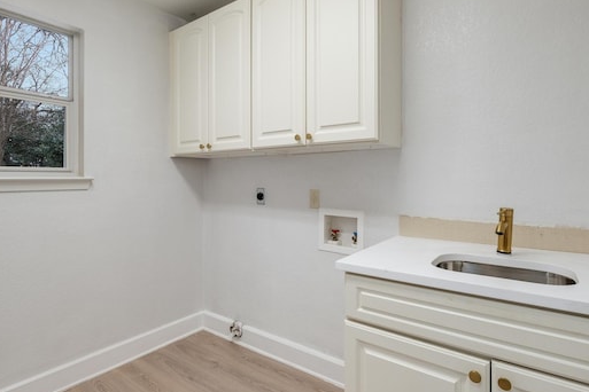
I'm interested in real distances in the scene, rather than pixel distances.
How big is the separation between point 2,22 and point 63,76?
0.36 m

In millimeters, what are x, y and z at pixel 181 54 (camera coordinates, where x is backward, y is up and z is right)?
(-2367, 1017, -805)

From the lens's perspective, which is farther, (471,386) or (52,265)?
(52,265)

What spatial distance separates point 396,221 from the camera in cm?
181

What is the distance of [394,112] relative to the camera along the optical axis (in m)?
1.67

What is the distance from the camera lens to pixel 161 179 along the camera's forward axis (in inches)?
97.1

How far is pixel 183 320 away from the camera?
2641 millimetres

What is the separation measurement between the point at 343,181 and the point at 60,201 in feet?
5.47

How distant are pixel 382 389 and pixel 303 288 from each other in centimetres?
100

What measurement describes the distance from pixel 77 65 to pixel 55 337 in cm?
163

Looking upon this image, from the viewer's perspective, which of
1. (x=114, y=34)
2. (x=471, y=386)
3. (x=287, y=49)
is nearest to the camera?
(x=471, y=386)

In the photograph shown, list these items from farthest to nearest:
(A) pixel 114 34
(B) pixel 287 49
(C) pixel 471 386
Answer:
(A) pixel 114 34 > (B) pixel 287 49 > (C) pixel 471 386

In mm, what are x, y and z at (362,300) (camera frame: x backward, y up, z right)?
(-1255, -390, 252)

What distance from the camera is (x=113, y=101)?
217cm

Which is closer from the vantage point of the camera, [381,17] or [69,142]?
[381,17]

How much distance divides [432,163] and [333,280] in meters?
0.89

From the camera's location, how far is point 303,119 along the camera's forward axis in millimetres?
1717

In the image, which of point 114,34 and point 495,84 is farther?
point 114,34

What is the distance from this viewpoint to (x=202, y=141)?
224 cm

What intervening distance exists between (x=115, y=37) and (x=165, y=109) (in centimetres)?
55

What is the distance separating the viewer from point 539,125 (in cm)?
142

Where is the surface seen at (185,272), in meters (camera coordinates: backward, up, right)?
(-2.67, -0.60, -0.86)

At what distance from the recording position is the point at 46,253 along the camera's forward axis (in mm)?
1928
